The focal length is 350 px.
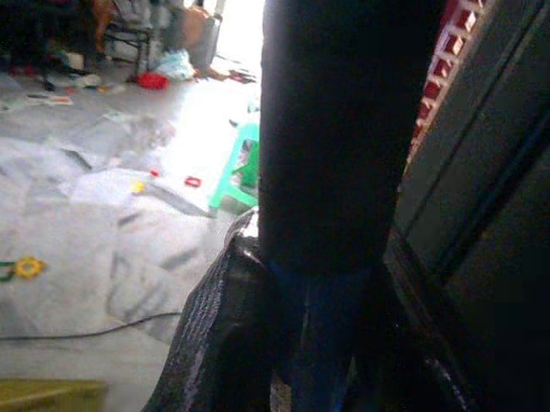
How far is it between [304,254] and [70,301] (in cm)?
105.5

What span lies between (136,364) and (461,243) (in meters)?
0.778

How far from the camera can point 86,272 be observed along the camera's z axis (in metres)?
1.021

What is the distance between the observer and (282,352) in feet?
0.238

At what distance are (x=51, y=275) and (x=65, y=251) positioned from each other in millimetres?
105

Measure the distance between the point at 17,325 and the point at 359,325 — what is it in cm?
103.8

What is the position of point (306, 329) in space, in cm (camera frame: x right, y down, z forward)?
(0.6, 2.5, 6.9)

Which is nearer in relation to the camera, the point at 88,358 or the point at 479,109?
the point at 479,109

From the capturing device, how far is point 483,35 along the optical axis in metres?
0.300

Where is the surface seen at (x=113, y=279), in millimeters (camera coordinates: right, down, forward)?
(-471, 225, 1025)

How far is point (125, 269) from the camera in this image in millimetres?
1065

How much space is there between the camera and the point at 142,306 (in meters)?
0.970

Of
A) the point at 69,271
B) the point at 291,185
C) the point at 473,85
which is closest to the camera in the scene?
the point at 291,185

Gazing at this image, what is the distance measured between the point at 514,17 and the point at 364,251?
0.327m

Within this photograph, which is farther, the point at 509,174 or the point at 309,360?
the point at 509,174

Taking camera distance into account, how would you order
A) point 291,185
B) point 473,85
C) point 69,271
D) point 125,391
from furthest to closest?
point 69,271
point 125,391
point 473,85
point 291,185

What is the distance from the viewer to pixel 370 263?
0.064m

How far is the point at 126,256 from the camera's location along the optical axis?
3.654ft

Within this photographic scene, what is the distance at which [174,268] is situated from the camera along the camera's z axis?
1.121m

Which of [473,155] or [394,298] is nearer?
[394,298]

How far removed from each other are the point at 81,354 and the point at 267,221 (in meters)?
0.958

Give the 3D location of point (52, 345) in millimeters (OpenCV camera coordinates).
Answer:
(-524, 338, 829)

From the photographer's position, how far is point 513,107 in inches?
12.40
